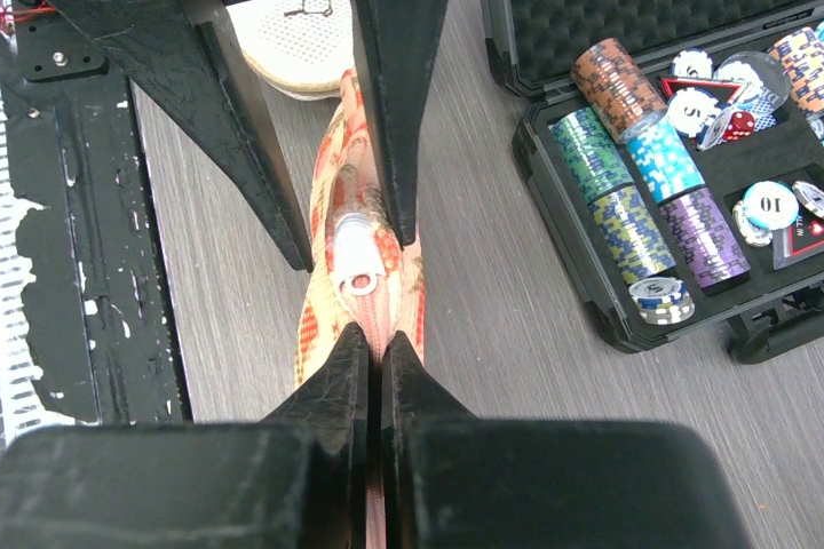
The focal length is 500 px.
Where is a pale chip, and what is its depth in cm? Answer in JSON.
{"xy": [770, 205], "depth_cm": 38.1}
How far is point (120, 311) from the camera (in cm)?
38.9
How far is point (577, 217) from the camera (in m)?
0.371
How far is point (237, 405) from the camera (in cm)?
38.0
